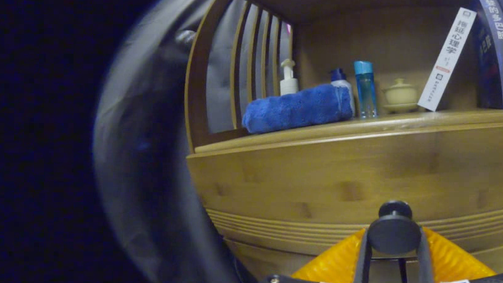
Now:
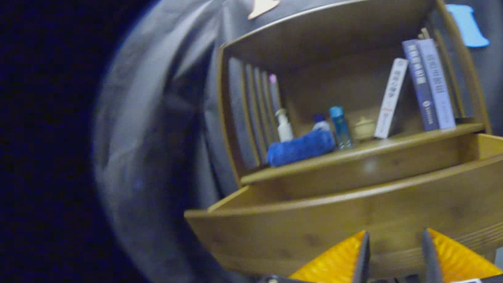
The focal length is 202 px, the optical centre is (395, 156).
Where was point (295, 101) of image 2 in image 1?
[312, 57]
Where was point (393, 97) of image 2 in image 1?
[453, 53]
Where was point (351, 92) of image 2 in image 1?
[389, 53]
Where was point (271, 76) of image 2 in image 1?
[285, 24]
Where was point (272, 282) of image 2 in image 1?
on the gripper
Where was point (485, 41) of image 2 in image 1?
out of view
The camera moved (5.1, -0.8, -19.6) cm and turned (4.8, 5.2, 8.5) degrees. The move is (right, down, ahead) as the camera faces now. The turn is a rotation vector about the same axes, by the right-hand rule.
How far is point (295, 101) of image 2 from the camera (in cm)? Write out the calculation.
In image 1: (312, 57)
Lens distortion: too large to triangulate
Depth by eye ~ 66.5 cm
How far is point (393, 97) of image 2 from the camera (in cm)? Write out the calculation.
In image 1: (453, 53)
Lens distortion: too large to triangulate
Depth by eye ~ 51.8 cm
